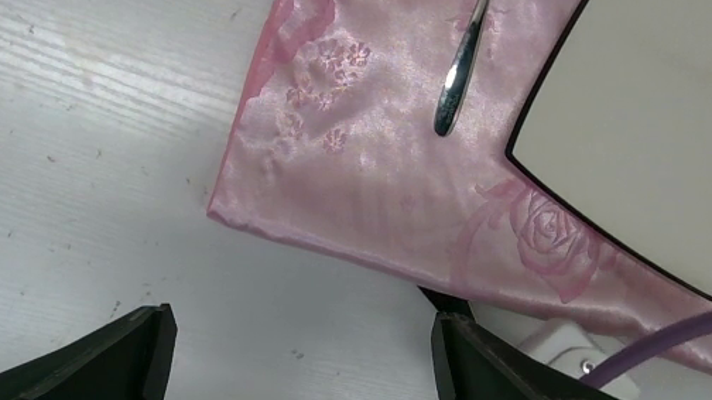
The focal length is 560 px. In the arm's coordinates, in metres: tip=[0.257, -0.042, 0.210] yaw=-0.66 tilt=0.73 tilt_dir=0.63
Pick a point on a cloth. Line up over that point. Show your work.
Cloth: pixel (336, 167)
Spot straight below the gripper: (237, 231)
Gap right in the image: about 0.060 m
Gap up in the image: about 0.038 m
Image right, in the arm's axes = (cos(yaw), sin(yaw)) = (cos(-0.66), sin(-0.66)) = (0.790, -0.613)
Image up, in the arm's axes = (-sin(yaw), cos(yaw)) = (0.613, 0.790)
Move = gap right * image right + gap up * image up = 0.060 * (0.790, -0.613) + 0.038 * (0.613, 0.790) = (0.071, -0.007) m
Goal = tip + move = (0.257, -0.042) + (0.071, -0.007) = (0.328, -0.049) m
Distance to move = sqrt(0.071^2 + (-0.007)^2) = 0.071 m
Lined up already (within 0.02 m)? 0.071 >= 0.02, so no
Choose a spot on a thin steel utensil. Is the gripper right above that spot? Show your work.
Thin steel utensil: pixel (452, 96)
Spot straight below the gripper: (237, 231)
Gap right in the image: about 0.135 m
Gap up in the image: about 0.082 m
Image right, in the arm's axes = (cos(yaw), sin(yaw)) = (cos(-0.66), sin(-0.66)) = (0.790, -0.613)
Image up, in the arm's axes = (-sin(yaw), cos(yaw)) = (0.613, 0.790)
Move = gap right * image right + gap up * image up = 0.135 * (0.790, -0.613) + 0.082 * (0.613, 0.790) = (0.157, -0.018) m
Goal = tip + move = (0.257, -0.042) + (0.157, -0.018) = (0.414, -0.060) m
Distance to move = sqrt(0.157^2 + (-0.018)^2) = 0.158 m
Lined up (within 0.02 m)? 0.158 >= 0.02, so no
